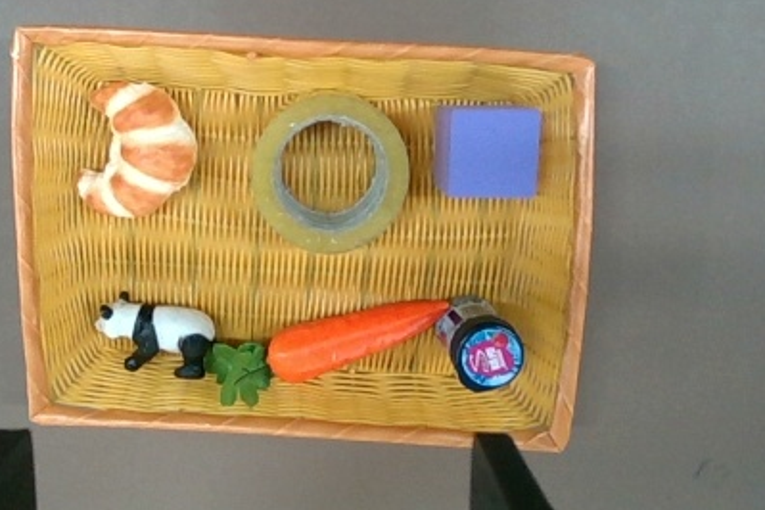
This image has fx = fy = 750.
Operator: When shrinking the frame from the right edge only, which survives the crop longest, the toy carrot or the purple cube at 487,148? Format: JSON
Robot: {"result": "the toy carrot"}
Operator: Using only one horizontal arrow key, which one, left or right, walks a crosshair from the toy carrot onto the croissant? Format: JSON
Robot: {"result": "left"}
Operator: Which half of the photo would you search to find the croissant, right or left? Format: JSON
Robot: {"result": "left"}
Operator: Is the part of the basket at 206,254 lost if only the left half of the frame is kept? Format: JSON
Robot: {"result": "no"}
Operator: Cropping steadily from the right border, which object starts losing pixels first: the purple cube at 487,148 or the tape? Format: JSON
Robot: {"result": "the purple cube"}
